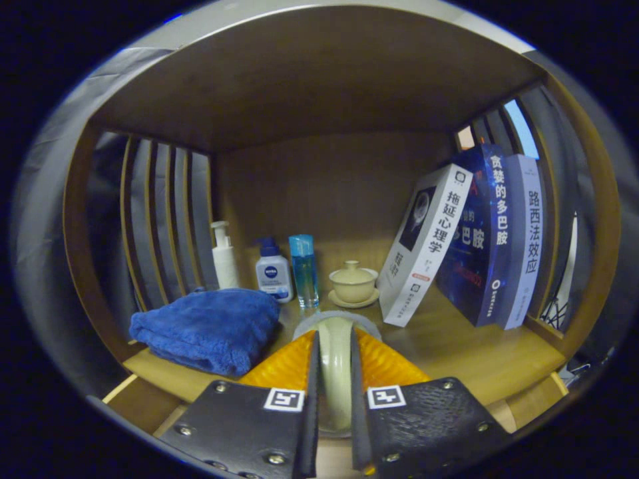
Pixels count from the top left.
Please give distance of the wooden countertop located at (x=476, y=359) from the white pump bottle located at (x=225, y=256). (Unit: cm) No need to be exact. Approximately 42 centimeters.
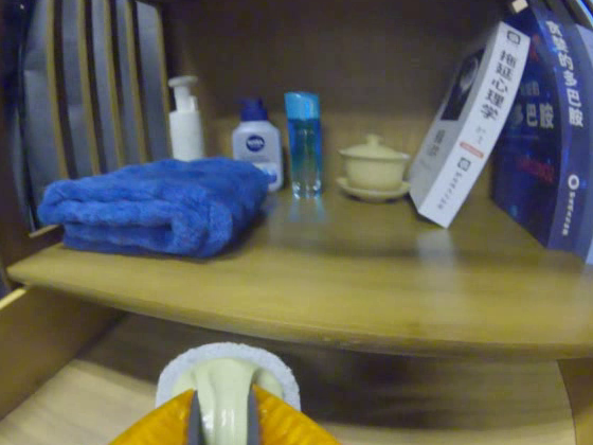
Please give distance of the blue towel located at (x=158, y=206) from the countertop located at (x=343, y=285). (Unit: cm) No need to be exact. Approximately 14 centimeters.
